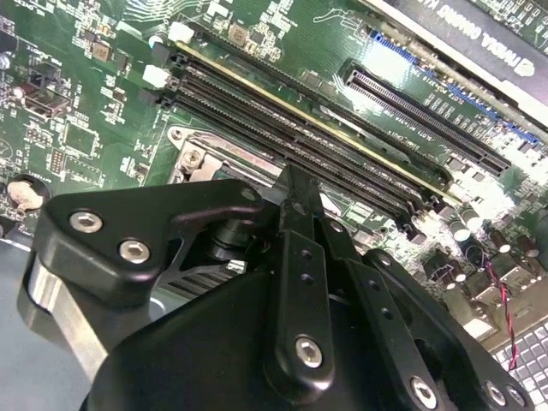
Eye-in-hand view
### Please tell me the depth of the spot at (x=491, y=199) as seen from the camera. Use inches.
7.2 inches

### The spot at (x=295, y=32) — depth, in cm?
14.6 centimetres

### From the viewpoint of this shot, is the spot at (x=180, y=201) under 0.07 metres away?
Nope

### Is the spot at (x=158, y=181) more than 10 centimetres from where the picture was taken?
Yep

